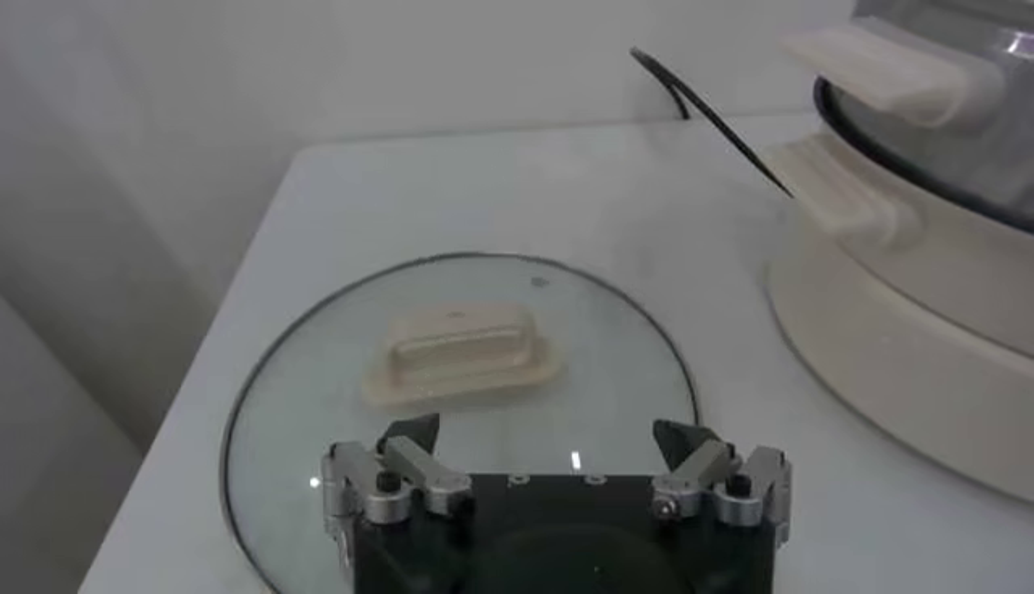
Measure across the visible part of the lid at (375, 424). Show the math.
True size ~ 28.1 cm
Opposite edges: (221, 482), (655, 322)
Apparent size = sqrt((655 - 221)**2 + (482 - 322)**2) = 463 px
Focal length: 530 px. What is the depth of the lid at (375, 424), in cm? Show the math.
Distance from the camera = focal length * true size / apparent size = 530 * 28.1 / 463 = 32.2 cm
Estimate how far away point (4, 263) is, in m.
0.64
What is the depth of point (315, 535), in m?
0.27
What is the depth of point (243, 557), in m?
0.27
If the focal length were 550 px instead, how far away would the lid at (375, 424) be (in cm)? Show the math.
Distance from the camera = focal length * true size / apparent size = 550 * 28.1 / 463 = 33.4 cm
